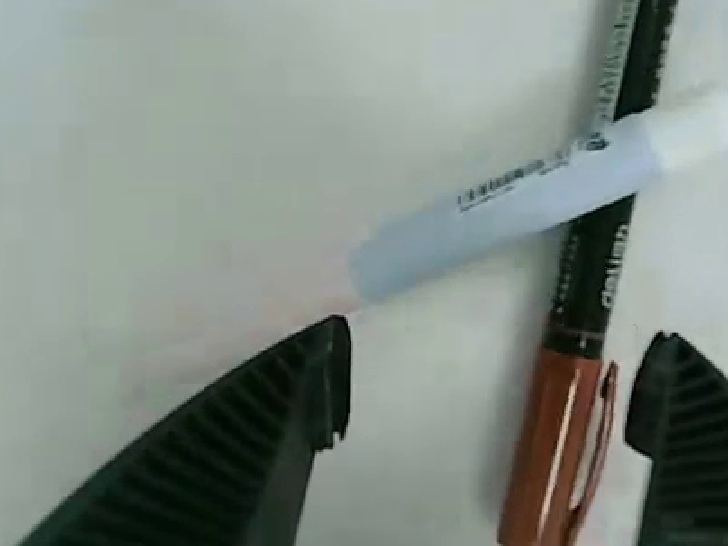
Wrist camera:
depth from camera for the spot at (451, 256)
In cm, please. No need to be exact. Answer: 18
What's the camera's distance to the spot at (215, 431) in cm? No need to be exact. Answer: 11
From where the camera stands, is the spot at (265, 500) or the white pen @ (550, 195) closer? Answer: spot at (265, 500)
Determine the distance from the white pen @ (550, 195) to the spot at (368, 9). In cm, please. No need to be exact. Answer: 6
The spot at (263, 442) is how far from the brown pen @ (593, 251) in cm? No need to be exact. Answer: 9
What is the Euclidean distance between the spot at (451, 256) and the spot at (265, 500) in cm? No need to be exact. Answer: 9
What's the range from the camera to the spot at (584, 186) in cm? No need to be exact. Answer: 16
